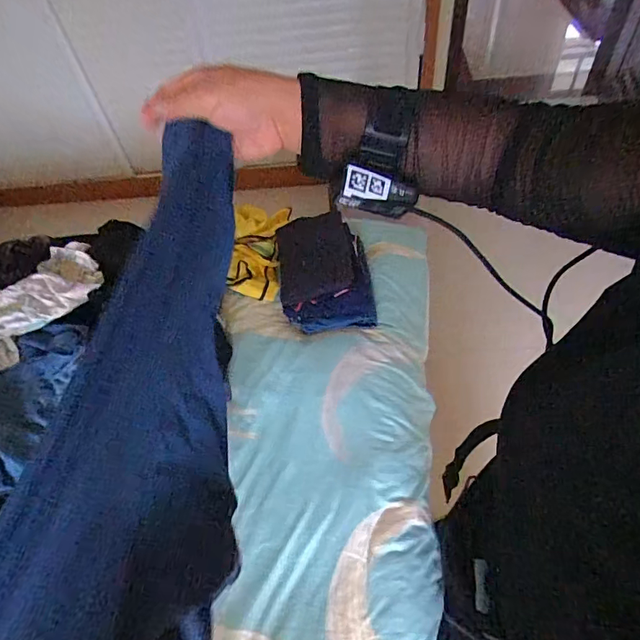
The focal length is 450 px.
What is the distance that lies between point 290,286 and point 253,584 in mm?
557

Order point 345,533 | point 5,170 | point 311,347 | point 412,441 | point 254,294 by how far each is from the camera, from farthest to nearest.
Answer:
point 5,170 > point 254,294 > point 311,347 > point 412,441 > point 345,533

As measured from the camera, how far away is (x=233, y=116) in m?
0.344

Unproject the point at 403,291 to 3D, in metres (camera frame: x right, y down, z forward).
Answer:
(0.187, -0.064, 1.019)

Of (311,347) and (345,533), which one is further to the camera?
(311,347)

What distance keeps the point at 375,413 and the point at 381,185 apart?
542mm

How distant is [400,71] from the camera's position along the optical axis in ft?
1.252

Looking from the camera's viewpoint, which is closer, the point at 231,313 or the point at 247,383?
the point at 247,383

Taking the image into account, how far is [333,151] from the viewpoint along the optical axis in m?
0.373

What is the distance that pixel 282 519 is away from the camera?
2.429 ft

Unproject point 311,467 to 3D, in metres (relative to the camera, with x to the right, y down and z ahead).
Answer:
(-0.014, 0.254, 0.779)

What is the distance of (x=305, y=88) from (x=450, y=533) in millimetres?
428

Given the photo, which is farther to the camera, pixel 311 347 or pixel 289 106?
pixel 311 347

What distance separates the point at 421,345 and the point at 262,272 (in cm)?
39.2

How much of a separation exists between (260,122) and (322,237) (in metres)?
0.670

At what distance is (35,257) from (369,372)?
0.890 meters

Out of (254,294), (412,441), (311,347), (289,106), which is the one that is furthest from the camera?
(254,294)

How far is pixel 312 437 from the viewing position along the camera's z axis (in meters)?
0.805

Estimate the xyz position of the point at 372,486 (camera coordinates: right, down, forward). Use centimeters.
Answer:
(8.7, 27.6, 74.9)

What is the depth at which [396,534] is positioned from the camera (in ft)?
2.343

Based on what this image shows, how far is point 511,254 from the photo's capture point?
1.709 feet

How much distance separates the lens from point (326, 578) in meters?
0.682

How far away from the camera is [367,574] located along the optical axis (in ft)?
2.215
